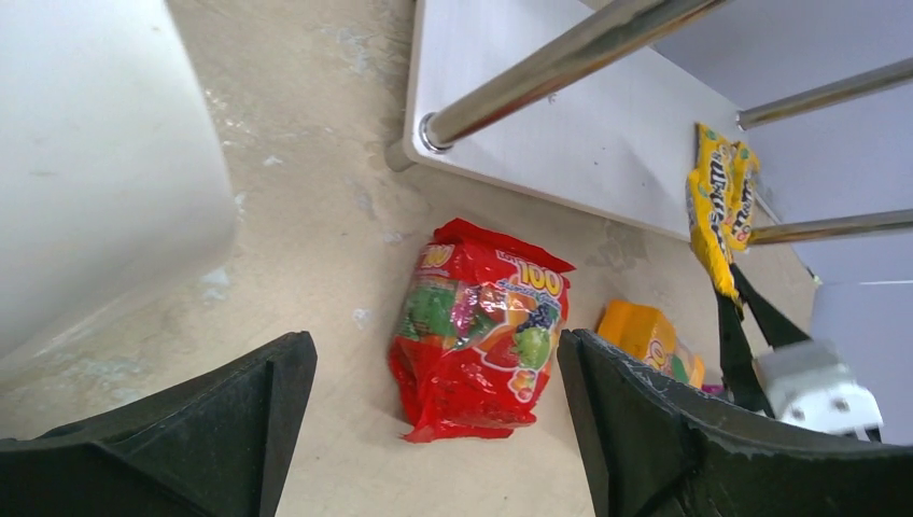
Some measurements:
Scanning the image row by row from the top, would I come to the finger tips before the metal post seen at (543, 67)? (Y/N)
N.
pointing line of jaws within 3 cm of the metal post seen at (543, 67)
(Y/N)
N
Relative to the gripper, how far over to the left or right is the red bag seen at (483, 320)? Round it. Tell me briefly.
2 cm right.
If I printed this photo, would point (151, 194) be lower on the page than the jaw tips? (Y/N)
N.
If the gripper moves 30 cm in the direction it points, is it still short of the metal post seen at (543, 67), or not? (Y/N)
N
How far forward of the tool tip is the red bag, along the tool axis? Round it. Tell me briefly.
11 cm or so.
